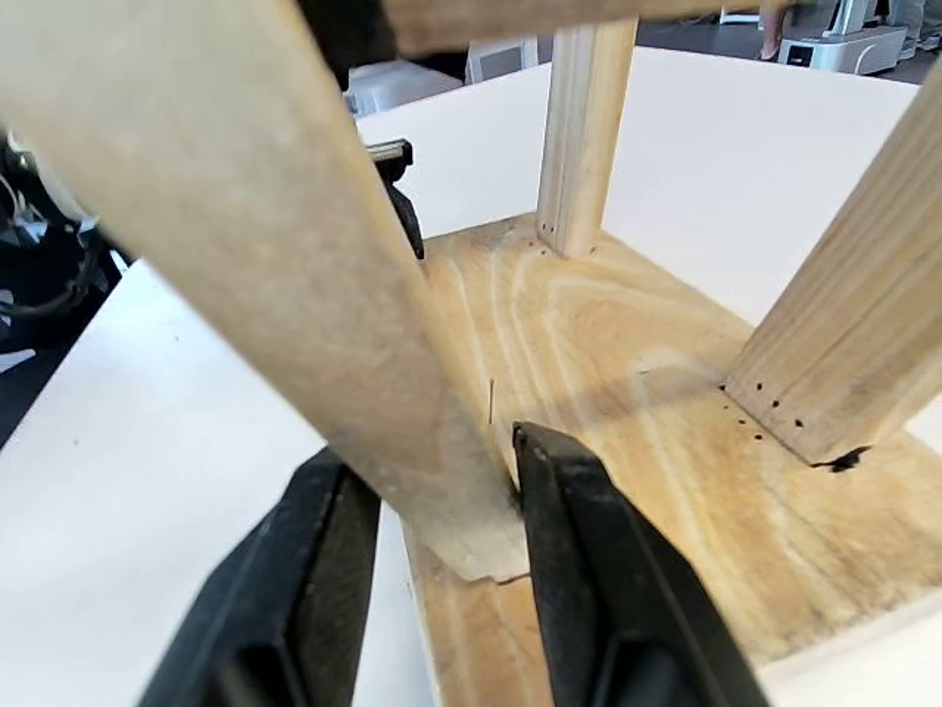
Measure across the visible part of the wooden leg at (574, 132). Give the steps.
Physical size ≈ 3.6 cm
Opposite edges: (546, 128), (616, 140)
Size in pixels = √((616 - 546)² + (140 - 128)²) = 71 px
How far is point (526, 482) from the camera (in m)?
0.083
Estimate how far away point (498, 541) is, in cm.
9.4
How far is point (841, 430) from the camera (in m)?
0.114
